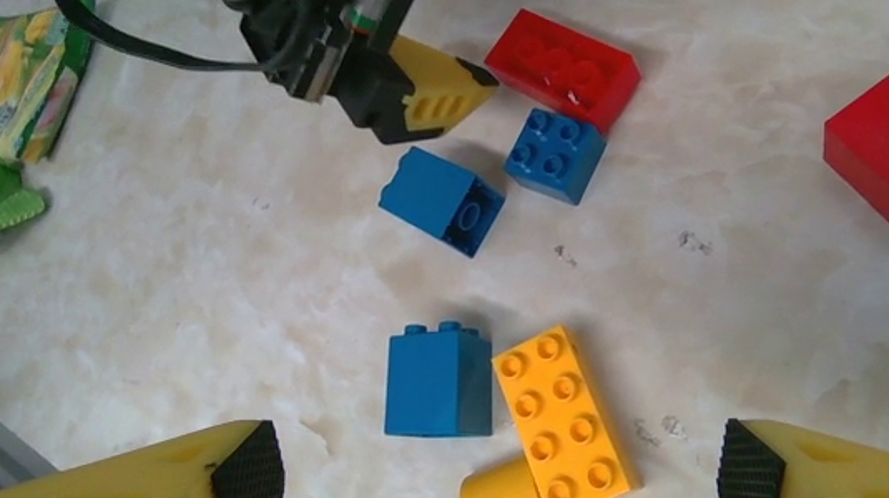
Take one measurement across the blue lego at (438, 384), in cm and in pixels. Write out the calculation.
True size ≈ 4.2 cm
Edge pixels: (438, 324), (438, 437)
Size in pixels = 437 - 324 = 113 px
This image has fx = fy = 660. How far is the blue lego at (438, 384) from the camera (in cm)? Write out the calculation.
Distance from the camera = focal length × true size / size in pixels = 660 × 4.2 / 113 = 24.5 cm
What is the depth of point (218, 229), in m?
0.372
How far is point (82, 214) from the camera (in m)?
0.432
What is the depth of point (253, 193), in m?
0.371
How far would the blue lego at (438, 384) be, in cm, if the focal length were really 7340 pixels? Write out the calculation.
Distance from the camera = focal length × true size / size in pixels = 7340 × 4.2 / 113 = 272.8 cm
